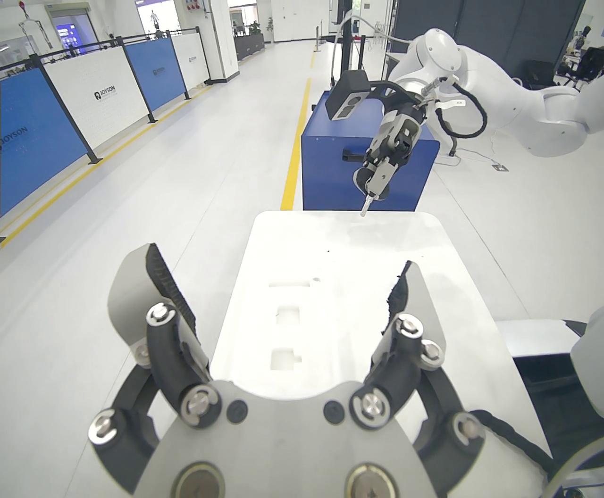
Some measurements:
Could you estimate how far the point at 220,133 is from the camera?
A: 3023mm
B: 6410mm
A: 3023mm
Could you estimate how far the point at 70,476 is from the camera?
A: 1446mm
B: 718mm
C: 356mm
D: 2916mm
B: 718mm
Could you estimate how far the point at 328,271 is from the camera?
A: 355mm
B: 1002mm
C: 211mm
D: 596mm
D: 596mm
